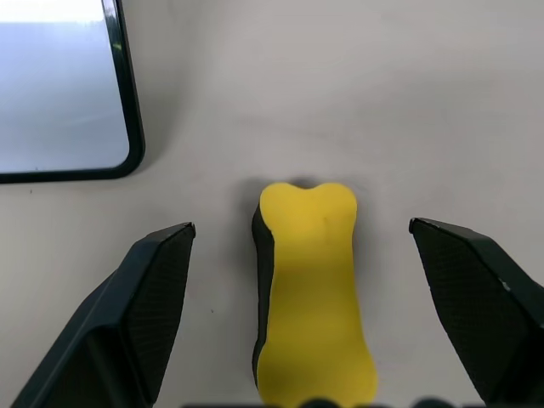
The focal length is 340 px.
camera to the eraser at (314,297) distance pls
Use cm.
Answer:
The eraser at (314,297) sits about 11.6 centimeters away.
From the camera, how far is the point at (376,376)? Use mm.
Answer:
About 110 millimeters from the camera.
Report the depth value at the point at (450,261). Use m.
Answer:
Looks like 0.084 meters.
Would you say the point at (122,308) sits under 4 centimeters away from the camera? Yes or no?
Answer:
no
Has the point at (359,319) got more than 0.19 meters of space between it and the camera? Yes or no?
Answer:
no
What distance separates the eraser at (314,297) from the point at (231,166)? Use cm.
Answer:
Somewhere around 6.5 centimeters.
